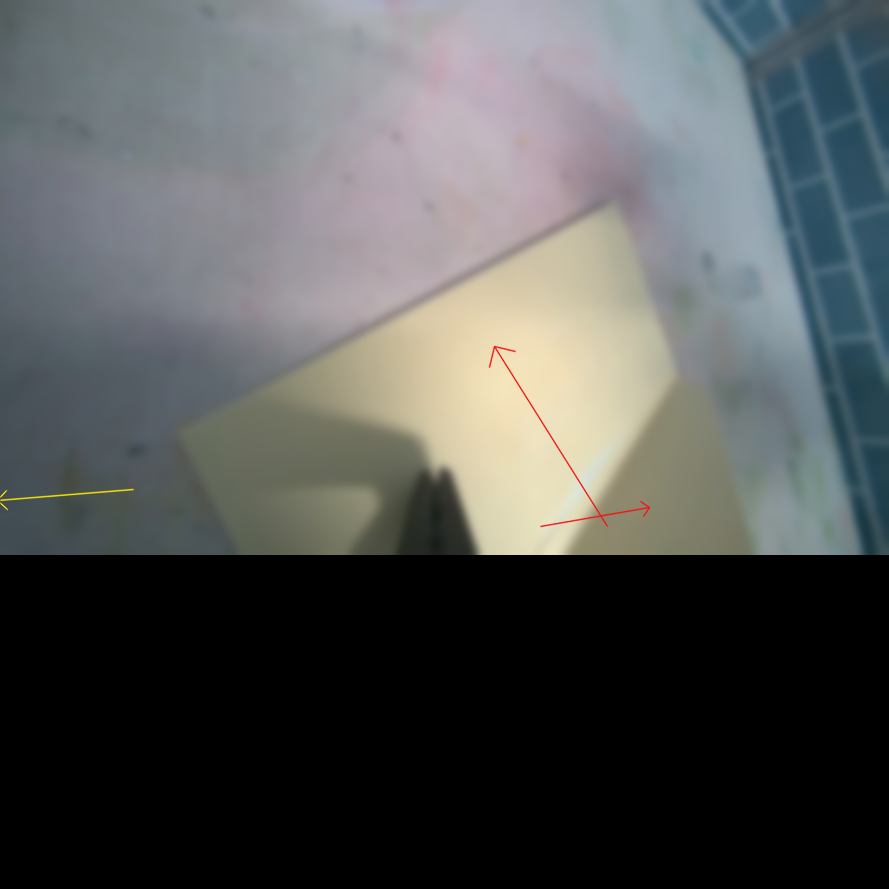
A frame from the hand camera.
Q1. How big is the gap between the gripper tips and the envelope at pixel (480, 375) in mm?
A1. Approximately 39 millimeters

